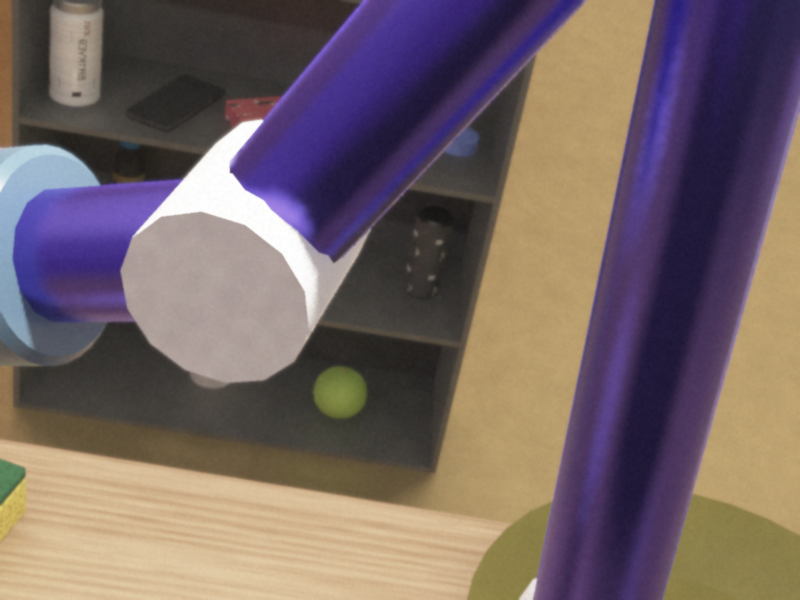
The spot at pixel (25, 446) has a depth from the camera of 78.7 cm.
The spot at pixel (788, 569) has a depth from the camera of 78.6 cm.
The spot at pixel (716, 66) has a depth from the camera of 32.1 cm.
